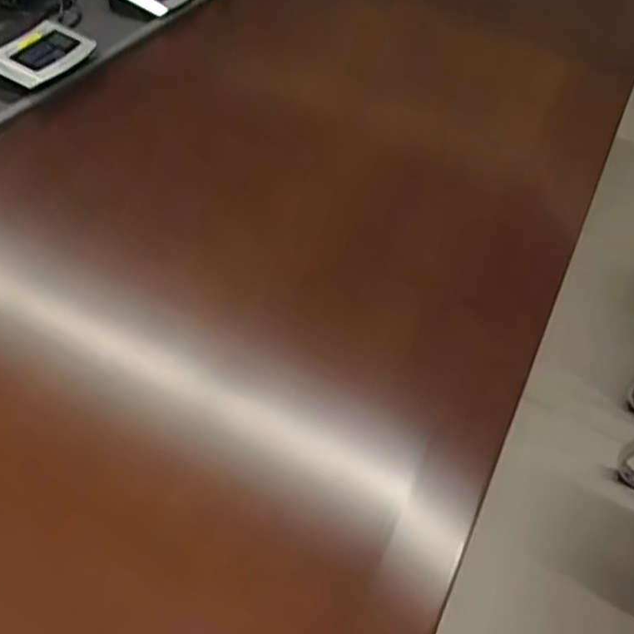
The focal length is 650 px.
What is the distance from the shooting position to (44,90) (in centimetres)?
107.4

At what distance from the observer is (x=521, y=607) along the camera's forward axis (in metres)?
1.347

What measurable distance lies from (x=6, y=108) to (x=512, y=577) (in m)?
1.321

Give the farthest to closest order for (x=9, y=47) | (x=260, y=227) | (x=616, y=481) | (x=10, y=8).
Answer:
1. (x=616, y=481)
2. (x=10, y=8)
3. (x=9, y=47)
4. (x=260, y=227)

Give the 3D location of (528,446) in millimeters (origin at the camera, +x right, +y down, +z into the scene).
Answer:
(527, 322, 1642)

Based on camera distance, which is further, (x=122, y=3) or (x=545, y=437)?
(x=545, y=437)

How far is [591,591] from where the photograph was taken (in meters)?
1.362

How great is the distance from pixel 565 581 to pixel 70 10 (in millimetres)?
1556

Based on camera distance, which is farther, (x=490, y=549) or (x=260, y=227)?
(x=490, y=549)

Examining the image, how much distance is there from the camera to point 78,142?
1.058m

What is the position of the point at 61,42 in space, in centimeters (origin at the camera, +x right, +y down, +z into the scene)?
(-44.7, -48.1, 112.4)

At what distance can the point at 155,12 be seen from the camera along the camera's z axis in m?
1.335

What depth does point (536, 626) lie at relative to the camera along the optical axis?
1337 millimetres

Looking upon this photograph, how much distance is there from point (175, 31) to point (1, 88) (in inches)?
16.92

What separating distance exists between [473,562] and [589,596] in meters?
0.245

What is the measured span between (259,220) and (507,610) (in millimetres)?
964

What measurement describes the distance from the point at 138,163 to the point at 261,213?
0.229 m

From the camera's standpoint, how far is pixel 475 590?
4.421 feet

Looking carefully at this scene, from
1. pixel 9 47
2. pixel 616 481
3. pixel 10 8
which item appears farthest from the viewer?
pixel 616 481

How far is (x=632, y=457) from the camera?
57.36 inches

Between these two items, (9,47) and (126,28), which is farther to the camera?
(126,28)

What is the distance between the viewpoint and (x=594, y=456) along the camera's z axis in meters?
1.625

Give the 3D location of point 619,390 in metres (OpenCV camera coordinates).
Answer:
(0.731, 0.178, 1.598)
